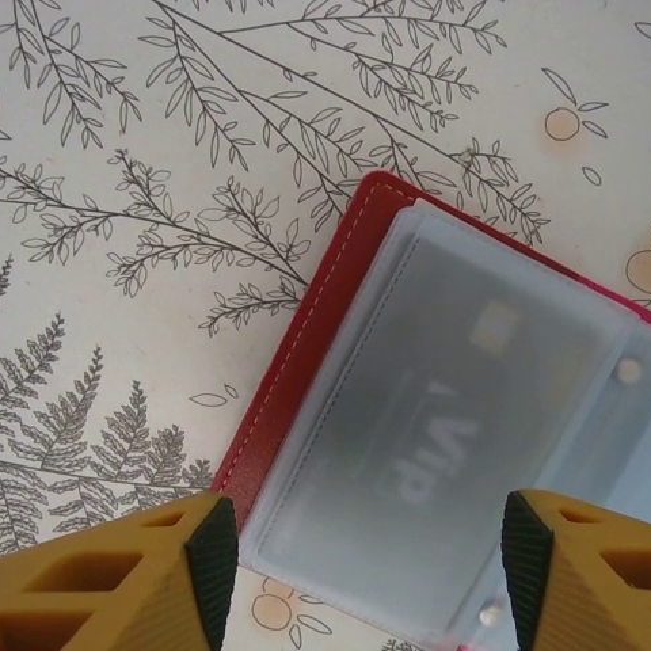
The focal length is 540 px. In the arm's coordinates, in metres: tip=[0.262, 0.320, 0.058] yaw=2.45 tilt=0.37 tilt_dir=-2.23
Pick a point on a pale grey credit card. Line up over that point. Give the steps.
Pale grey credit card: pixel (442, 407)
Where the gripper would land: (372, 454)
Offset right in the image ≈ 0.017 m
Offset up in the image ≈ 0.011 m
Image right, in the arm's axes = (cos(yaw), sin(yaw)) = (cos(2.45), sin(2.45)) = (-0.770, 0.638)
Image up, in the arm's axes = (-sin(yaw), cos(yaw)) = (-0.638, -0.770)
Move = offset right * image right + offset up * image up = 0.017 * (-0.770, 0.638) + 0.011 * (-0.638, -0.770) = (-0.020, 0.002) m
New position = tip + move = (0.262, 0.320) + (-0.020, 0.002) = (0.242, 0.322) m
Length of the move = sqrt((-0.020)^2 + 0.002^2) = 0.02010 m
Lined up before the move (within 0.02 m)? 0.02010 >= 0.02, so no
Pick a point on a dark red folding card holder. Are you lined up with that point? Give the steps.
Dark red folding card holder: pixel (296, 373)
Where the gripper would land: (372, 454)
Offset right in the image ≈ -0.019 m
Offset up in the image ≈ 0.018 m
Image right, in the arm's axes = (cos(yaw), sin(yaw)) = (cos(2.45), sin(2.45)) = (-0.770, 0.638)
Image up, in the arm's axes = (-sin(yaw), cos(yaw)) = (-0.638, -0.770)
Move = offset right * image right + offset up * image up = -0.019 * (-0.770, 0.638) + 0.018 * (-0.638, -0.770) = (0.003, -0.026) m
New position = tip + move = (0.262, 0.320) + (0.003, -0.026) = (0.265, 0.294) m
Length of the move = sqrt(0.003^2 + (-0.026)^2) = 0.026 m
Lined up (within 0.02 m)? 0.026 >= 0.02, so no
